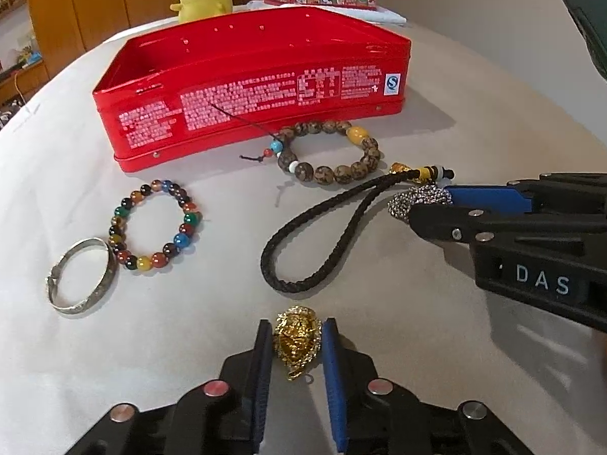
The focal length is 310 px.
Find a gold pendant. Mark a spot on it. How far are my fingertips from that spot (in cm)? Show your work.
Where the fingertips would meet: pixel (296, 329), depth ≈ 13.1 cm
Gold pendant: pixel (297, 330), depth ≈ 12.1 cm
Ahead = object depth − fingertip depth = 12.1 − 13.1 = -1.0 cm
Right of the fingertips ≈ 0.1 cm
Down from the fingertips ≈ -0.2 cm
Total distance = √(ahead² + right² + down²) = √((-1.0)² + 0.1² + (-0.2)²) = 1.0 cm
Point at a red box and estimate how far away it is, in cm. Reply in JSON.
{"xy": [275, 69], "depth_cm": 18.5}
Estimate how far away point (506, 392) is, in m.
0.100
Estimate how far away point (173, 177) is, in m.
0.193
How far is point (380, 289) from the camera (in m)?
0.136
